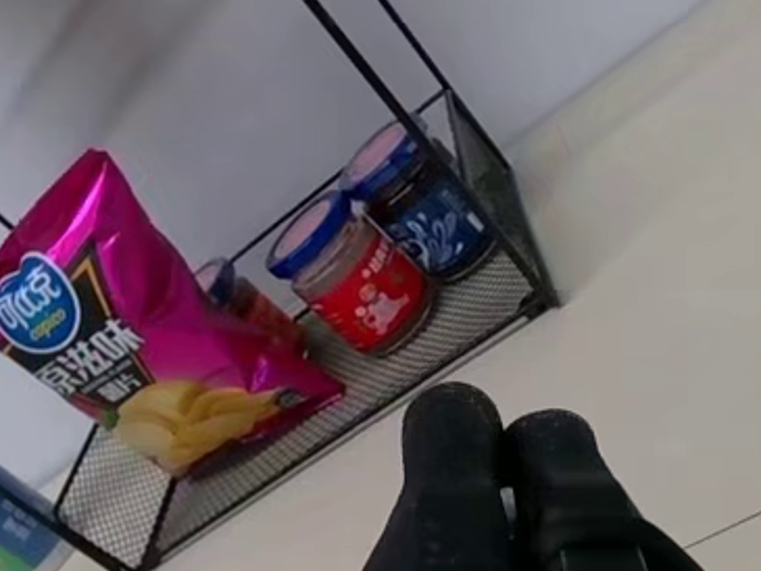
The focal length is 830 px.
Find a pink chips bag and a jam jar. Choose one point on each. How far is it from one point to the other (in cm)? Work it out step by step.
Pink chips bag: at (84, 296), depth ≈ 40.3 cm
Jam jar: at (363, 286), depth ≈ 43.3 cm
Gap across the image ≈ 13.6 cm
Depth gap = 43.3 − 40.3 = 3.0 cm
Straight-line distance = √(gap across the image² + depth gap²) = √(13.6² + 3.0²) = 13.9 cm
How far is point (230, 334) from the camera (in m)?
0.44
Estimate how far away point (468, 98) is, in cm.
55.4
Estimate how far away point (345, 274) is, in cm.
43.0
